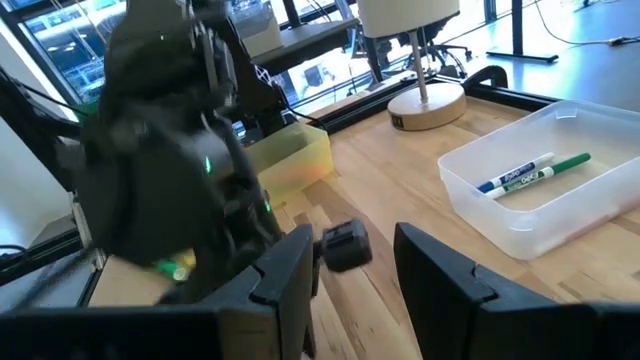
1. Suppose a robot must pull the green marker located at (552, 170), not push it, so it lines up with the image centre. Which side of the green marker located at (552, 170) should the gripper hold, right or left?
Left
2. Suppose a grasp at the current spot misses the green marker located at (552, 170). Seen from the camera, which side of the green marker located at (552, 170) did the empty grasp land on, left or right?
Left
3. Which way should a virtual pan shift the view, right or left, so that the blue marker located at (523, 169) drifts toward the edge?
Left
